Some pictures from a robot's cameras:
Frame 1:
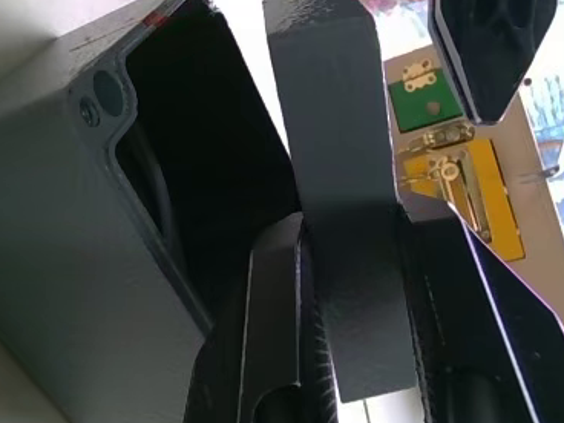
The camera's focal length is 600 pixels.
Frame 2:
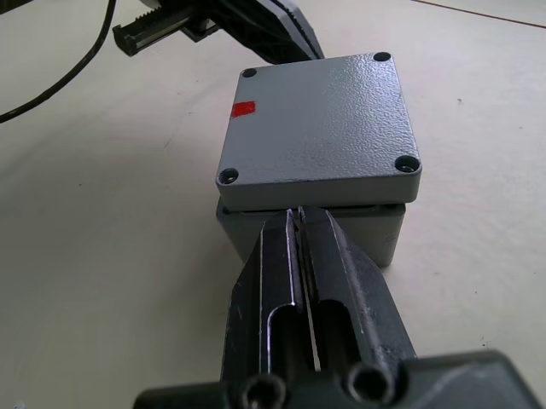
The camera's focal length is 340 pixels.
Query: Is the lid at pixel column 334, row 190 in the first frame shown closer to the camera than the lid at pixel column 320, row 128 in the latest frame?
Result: yes
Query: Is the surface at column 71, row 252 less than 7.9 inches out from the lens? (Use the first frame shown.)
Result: yes
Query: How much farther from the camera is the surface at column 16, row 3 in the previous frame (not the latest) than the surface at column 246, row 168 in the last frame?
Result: 0.9 inches
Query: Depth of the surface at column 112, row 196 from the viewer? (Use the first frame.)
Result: 3.5 inches
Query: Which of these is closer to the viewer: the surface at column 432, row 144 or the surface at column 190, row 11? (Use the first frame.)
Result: the surface at column 190, row 11
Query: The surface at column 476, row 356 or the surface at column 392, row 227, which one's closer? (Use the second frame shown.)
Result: the surface at column 476, row 356
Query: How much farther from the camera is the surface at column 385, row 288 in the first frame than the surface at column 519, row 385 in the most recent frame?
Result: 2.0 inches
